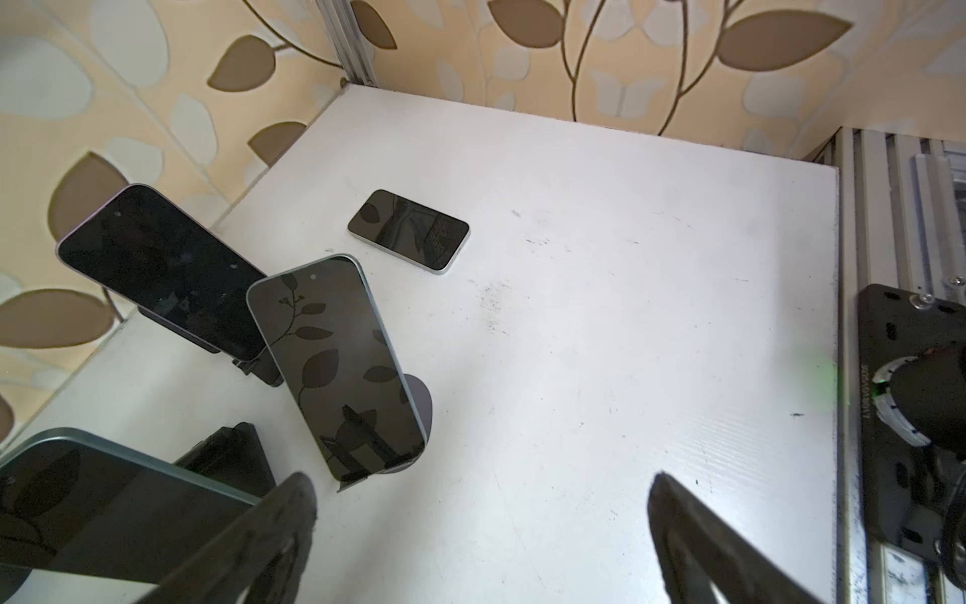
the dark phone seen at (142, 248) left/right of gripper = Left.
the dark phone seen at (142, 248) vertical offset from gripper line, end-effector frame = 0.8 centimeters up.
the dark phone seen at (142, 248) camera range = 25.1 centimeters.
